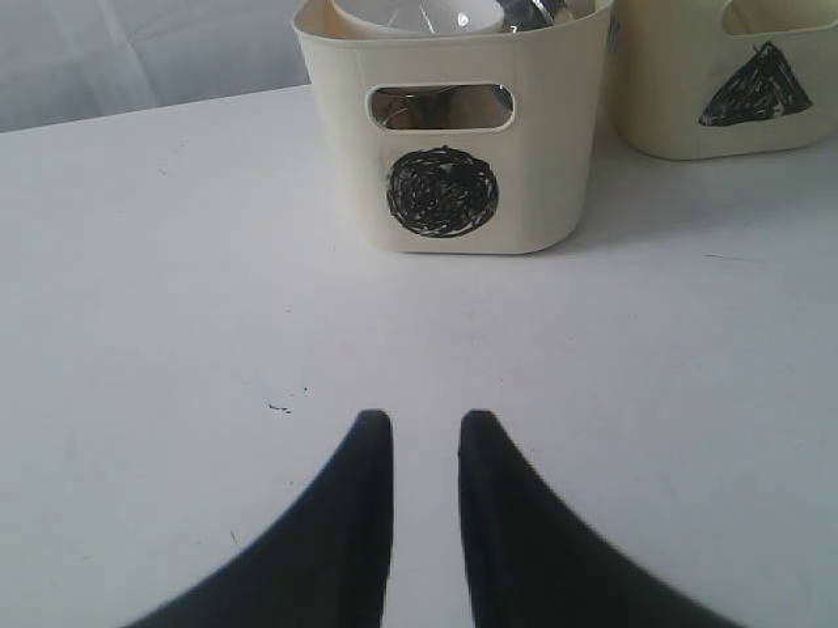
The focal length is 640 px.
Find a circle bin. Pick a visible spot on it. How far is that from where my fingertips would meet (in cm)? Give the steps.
Where the fingertips would meet: at (425, 456), depth: about 12.0 cm
Circle bin: at (478, 183), depth: about 38.9 cm
Ahead = object depth - fingertip depth = 38.9 - 12.0 = 26.9 cm
Right of the fingertips: about 3.6 cm
Down from the fingertips: about -9.3 cm
Total distance = sqrt(ahead^2 + right^2 + down^2) = sqrt(26.9^2 + 3.6^2 + (-9.3)^2) = 28.7 cm
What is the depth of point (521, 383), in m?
0.348
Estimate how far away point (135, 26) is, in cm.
70.7
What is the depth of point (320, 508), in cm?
8.3
